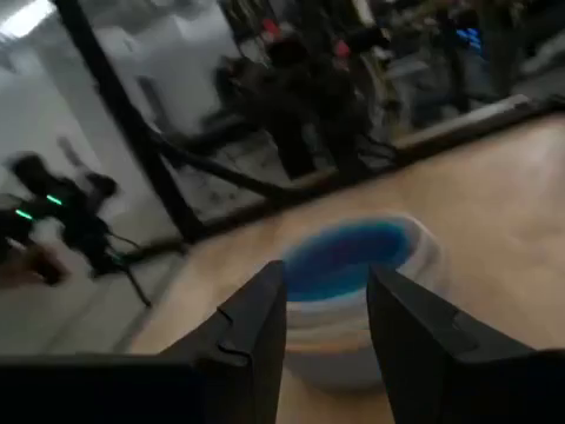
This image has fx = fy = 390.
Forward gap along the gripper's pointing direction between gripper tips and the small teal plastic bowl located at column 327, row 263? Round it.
About 25 cm
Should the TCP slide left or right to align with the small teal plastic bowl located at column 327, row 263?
Right
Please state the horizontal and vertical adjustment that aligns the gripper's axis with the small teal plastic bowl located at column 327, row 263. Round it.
Right: 3 cm / down: 13 cm
